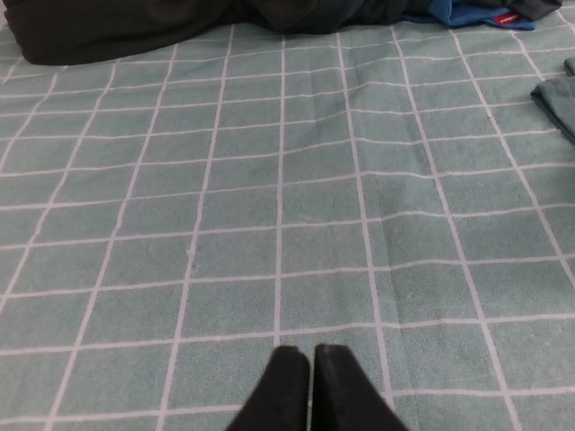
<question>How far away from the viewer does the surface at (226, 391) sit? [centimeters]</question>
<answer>27.7</answer>
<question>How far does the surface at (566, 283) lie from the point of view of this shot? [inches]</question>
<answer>12.1</answer>
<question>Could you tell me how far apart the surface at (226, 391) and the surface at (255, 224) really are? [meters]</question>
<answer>0.115</answer>
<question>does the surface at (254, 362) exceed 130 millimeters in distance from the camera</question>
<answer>yes</answer>
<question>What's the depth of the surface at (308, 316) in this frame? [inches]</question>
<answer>12.1</answer>
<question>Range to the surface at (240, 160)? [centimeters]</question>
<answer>42.4</answer>
